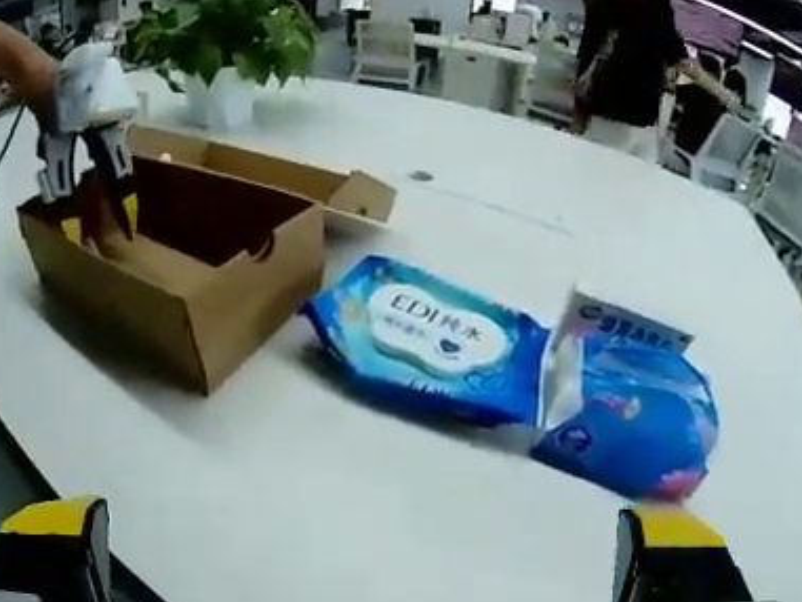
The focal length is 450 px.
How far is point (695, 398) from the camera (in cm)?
23.7
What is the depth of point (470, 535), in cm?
23.3
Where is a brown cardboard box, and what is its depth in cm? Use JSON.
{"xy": [209, 253], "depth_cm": 44.2}
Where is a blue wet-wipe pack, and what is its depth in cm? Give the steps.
Position in the image: (415, 339)
Opposite edges: (310, 302), (540, 386)
Apparent span = sqrt((540 - 310)^2 + (386 - 302)^2) = 245 px
Real span: about 17.5 cm
Distance = focal length * real span / apparent span = 450 * 17.5 / 245 = 32.1 cm
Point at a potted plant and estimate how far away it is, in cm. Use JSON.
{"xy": [234, 38], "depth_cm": 68.7}
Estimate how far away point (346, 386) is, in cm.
32.4
